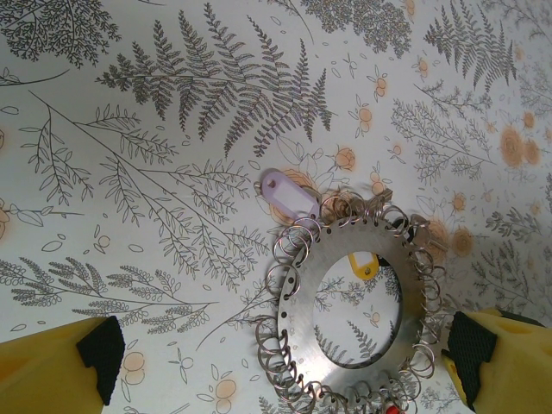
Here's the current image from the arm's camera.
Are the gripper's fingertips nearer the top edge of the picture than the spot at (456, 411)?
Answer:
yes
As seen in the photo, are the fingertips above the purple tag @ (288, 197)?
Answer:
no
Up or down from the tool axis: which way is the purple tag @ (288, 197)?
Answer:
down
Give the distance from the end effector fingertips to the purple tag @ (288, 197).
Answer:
14 cm
